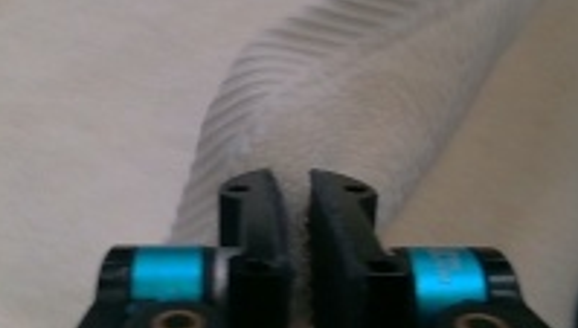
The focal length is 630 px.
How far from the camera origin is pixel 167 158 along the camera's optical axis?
10.46 inches

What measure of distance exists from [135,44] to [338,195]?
0.778 feet

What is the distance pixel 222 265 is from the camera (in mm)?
84

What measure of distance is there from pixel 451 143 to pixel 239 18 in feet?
0.42

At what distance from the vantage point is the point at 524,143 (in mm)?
274

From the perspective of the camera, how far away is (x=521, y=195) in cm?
25.6

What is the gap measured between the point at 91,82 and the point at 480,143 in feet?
0.59

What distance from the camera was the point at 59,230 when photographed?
9.42 inches

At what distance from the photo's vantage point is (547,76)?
0.988 ft

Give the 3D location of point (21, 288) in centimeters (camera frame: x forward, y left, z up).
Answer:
(22.2, 9.8, -4.6)

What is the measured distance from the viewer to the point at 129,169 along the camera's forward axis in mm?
261

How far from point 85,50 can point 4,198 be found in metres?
0.10

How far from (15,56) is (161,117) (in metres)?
0.09

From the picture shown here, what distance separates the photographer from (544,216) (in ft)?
0.82

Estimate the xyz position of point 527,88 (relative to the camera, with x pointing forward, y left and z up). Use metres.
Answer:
(0.296, -0.106, 0.034)

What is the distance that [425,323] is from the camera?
80 millimetres

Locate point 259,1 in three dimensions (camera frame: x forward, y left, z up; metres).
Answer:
(0.343, 0.016, 0.087)
